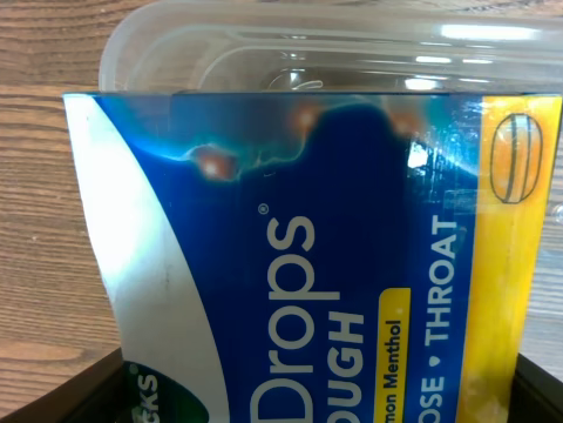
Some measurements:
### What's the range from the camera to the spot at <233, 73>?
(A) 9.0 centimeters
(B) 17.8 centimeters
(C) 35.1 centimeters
(B)

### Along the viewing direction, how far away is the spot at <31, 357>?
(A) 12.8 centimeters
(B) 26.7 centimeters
(B)

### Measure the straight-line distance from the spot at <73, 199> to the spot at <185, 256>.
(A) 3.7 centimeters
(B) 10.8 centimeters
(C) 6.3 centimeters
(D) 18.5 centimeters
(D)

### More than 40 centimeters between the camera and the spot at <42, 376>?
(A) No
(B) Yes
(A)

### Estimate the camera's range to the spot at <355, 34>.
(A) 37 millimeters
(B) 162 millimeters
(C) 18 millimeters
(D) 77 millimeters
(B)

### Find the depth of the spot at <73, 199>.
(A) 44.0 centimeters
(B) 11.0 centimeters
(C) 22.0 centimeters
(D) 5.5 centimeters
(C)

